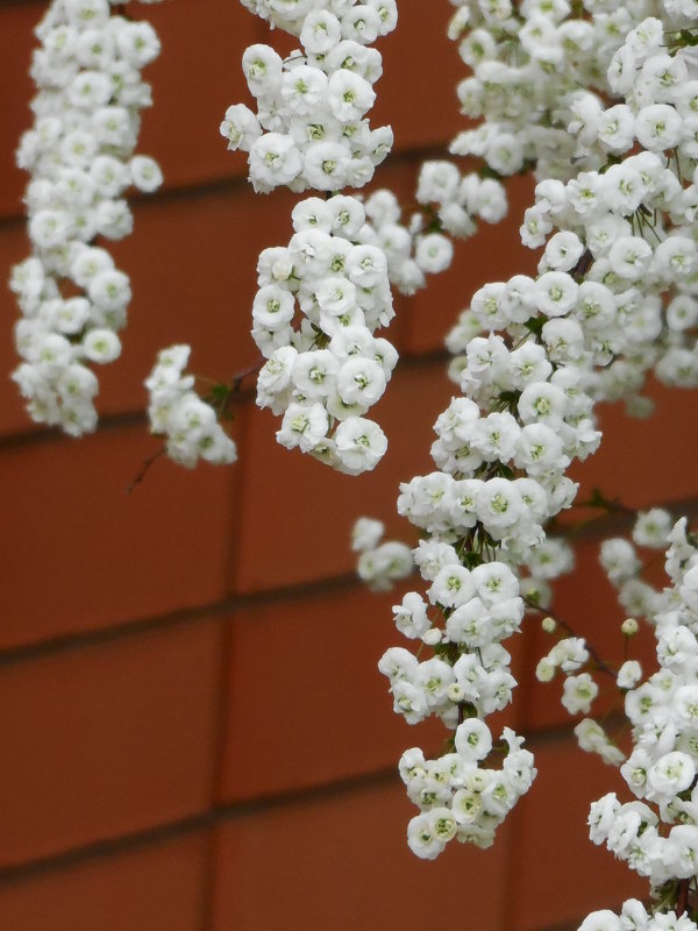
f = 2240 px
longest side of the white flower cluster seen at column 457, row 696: 61 millimetres
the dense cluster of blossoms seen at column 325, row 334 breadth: 27 millimetres
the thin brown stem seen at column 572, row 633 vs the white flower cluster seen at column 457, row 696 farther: the thin brown stem
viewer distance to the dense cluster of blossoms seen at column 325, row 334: 454 millimetres
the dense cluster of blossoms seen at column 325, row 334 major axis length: 53 millimetres
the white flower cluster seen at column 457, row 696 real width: 24 millimetres
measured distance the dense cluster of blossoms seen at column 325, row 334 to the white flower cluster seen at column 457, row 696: 79 millimetres
